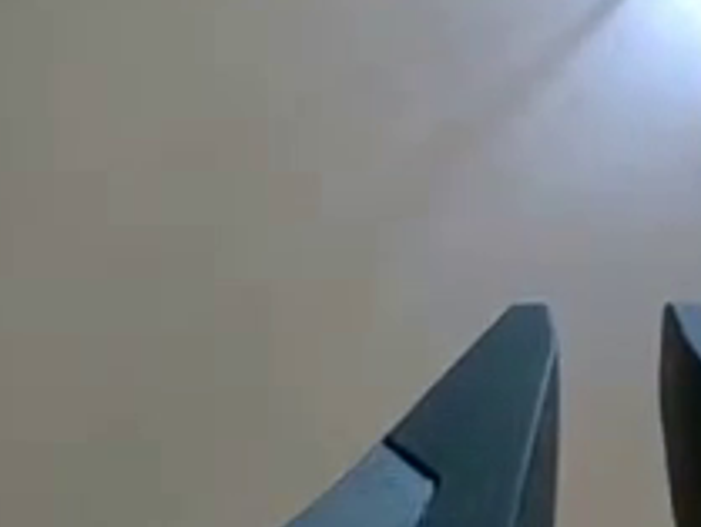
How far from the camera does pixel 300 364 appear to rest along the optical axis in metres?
0.318

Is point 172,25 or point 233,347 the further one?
point 172,25

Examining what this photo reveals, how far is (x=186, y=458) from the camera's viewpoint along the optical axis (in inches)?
11.23

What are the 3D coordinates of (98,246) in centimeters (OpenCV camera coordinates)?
(-6.4, -0.5, 30.2)

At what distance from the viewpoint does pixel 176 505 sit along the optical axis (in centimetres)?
27.8

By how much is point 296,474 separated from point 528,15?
26.7cm

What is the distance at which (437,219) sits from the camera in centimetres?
38.1

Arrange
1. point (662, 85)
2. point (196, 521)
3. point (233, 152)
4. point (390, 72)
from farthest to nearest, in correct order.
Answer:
point (662, 85) > point (390, 72) > point (233, 152) > point (196, 521)

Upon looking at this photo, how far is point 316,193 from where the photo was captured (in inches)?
14.00

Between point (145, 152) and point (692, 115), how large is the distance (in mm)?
308

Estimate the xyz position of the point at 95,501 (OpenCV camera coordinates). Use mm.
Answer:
(-57, 54, 268)

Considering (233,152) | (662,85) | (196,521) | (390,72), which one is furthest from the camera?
(662,85)

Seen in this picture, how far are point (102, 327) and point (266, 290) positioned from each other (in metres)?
0.052

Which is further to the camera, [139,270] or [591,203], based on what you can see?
[591,203]

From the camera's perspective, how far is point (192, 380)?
0.975 ft

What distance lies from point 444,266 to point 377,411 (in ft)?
0.219

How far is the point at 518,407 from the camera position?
0.080 meters

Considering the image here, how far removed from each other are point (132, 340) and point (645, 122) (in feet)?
0.961

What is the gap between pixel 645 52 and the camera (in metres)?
0.532

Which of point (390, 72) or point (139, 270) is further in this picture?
point (390, 72)

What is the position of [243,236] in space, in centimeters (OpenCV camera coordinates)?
(-3.0, -0.8, 33.1)

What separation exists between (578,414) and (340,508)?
1.034 feet

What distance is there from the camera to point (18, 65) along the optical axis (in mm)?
317
